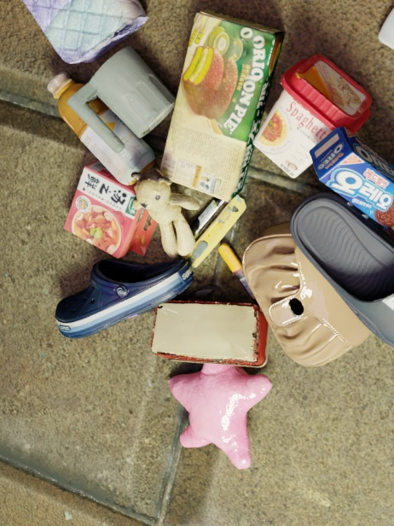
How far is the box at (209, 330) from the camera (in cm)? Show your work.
Edge pixels: (152, 329), (267, 336)
Physical span ≈ 17.0 cm
Span in pixels = √((267 - 152)² + (336 - 329)²) = 115 px
Focal length ≈ 780 px
Distance = focal length · physical span / span in pixels = 780 · 17.0 / 115 = 115.3 cm
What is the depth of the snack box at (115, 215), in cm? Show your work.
Edge pixels: (74, 192), (152, 236)
Physical span ≈ 13.5 cm
Span in pixels = √((152 - 74)² + (236 - 192)²) = 90 px
Distance = focal length · physical span / span in pixels = 780 · 13.5 / 90 = 117.0 cm
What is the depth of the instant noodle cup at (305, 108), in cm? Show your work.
Edge pixels: (345, 73), (269, 159)
Physical span ≈ 15.0 cm
Span in pixels = √((345 - 269)² + (159 - 73)²) = 115 px
Distance = focal length · physical span / span in pixels = 780 · 15.0 / 115 = 101.7 cm
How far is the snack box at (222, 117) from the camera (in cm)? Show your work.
Edge pixels: (240, 20), (195, 190)
Physical span ≈ 24.2 cm
Span in pixels = √((240 - 195)² + (190 - 20)²) = 176 px
Distance = focal length · physical span / span in pixels = 780 · 24.2 / 176 = 107.2 cm
